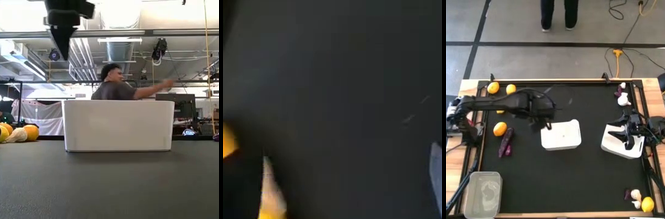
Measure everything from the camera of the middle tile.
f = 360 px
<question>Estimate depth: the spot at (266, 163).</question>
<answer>37.6 centimeters.</answer>
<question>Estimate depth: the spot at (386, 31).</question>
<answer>30.5 centimeters.</answer>
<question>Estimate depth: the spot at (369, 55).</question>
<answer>31.4 centimeters.</answer>
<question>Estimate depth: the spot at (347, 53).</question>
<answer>32.3 centimeters.</answer>
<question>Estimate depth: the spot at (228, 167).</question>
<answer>8.4 centimeters.</answer>
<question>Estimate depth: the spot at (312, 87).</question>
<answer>34.2 centimeters.</answer>
